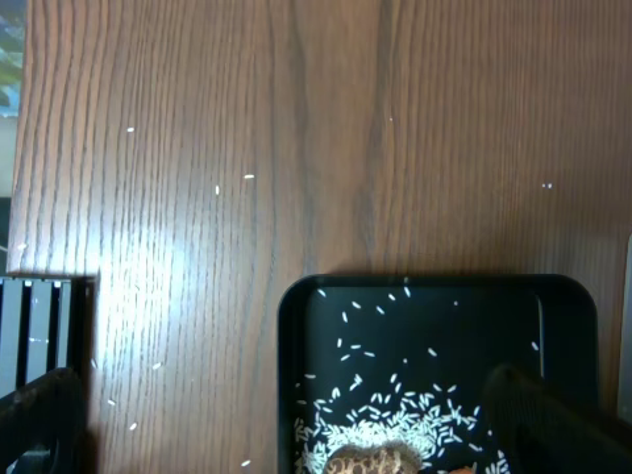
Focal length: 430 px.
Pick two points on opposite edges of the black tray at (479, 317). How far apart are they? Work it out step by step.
Physical size ≈ 18.8 cm
Opposite edges: (279, 373), (597, 373)
Size in pixels = 597 - 279 = 318 px
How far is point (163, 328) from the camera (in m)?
0.297
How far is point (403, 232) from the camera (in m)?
0.293
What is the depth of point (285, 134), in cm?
29.9
